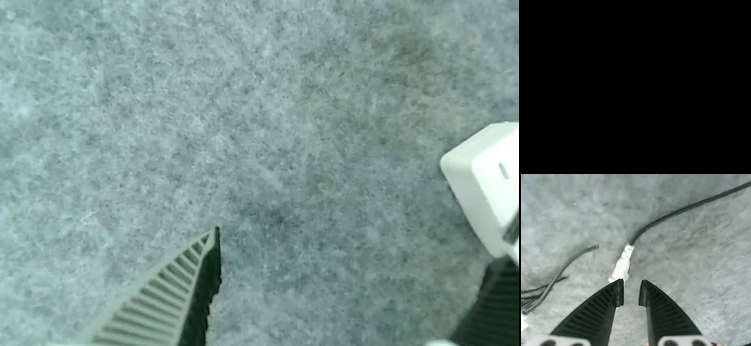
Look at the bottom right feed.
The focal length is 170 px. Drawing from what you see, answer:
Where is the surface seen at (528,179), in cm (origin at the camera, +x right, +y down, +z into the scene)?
(-8.3, -6.3, 13.3)

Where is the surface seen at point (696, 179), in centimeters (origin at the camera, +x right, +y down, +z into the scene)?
(4.6, -6.2, 13.3)

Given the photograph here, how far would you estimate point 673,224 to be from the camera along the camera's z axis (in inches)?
6.04

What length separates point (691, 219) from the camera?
0.151 metres

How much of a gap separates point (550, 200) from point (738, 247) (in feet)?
0.571

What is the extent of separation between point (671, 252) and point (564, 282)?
0.120 m

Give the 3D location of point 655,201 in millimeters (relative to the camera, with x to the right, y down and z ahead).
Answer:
(16, -48, 143)

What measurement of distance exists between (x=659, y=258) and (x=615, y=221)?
0.057 m

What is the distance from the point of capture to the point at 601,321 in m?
0.090

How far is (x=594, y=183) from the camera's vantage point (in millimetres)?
135

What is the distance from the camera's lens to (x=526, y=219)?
0.152 metres

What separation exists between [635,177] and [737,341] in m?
0.267

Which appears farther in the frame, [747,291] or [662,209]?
[747,291]

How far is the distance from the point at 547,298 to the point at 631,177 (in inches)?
6.58

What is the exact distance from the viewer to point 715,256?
17.2cm

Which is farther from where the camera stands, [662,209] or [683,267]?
[683,267]

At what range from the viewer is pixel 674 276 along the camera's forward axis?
7.36 inches

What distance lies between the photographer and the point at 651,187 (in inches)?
5.38

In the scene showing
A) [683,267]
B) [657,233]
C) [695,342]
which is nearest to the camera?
[695,342]

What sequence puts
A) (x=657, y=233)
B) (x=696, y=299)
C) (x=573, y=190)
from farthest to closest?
(x=696, y=299) > (x=657, y=233) > (x=573, y=190)

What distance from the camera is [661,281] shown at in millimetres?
191

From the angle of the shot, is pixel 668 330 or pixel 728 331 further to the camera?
pixel 728 331

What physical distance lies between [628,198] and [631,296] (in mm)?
113
